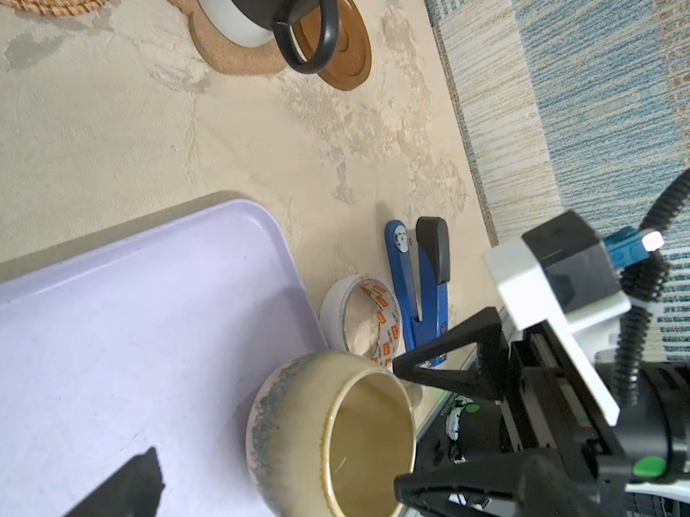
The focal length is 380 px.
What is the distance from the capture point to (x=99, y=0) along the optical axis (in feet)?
0.747

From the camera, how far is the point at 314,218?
13.33 inches

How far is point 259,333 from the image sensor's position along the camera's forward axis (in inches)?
10.86

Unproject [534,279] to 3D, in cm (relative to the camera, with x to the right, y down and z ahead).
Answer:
(7.9, 0.8, 15.9)

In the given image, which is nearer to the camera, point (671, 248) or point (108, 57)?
point (108, 57)

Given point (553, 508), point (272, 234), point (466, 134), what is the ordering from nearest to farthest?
point (553, 508) → point (272, 234) → point (466, 134)

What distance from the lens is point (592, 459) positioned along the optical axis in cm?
16.8

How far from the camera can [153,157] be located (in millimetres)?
242

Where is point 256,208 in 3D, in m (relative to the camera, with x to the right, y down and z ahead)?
(-0.067, -0.035, 0.279)

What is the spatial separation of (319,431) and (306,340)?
0.368 ft

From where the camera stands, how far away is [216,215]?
261 millimetres

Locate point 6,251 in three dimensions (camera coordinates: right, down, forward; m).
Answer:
(-0.167, -0.003, 0.182)

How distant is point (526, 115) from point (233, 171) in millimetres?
498

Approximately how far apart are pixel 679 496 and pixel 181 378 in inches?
14.92

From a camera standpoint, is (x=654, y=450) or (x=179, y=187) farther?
(x=179, y=187)

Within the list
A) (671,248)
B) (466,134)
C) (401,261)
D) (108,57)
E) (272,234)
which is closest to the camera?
(108,57)

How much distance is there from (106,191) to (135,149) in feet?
0.106

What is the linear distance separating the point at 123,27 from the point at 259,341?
214 mm

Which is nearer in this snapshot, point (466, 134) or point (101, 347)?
point (101, 347)

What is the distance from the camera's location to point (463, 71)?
628mm

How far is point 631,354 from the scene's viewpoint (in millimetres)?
173

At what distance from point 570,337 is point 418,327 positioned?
0.238m

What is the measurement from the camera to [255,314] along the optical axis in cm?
27.5
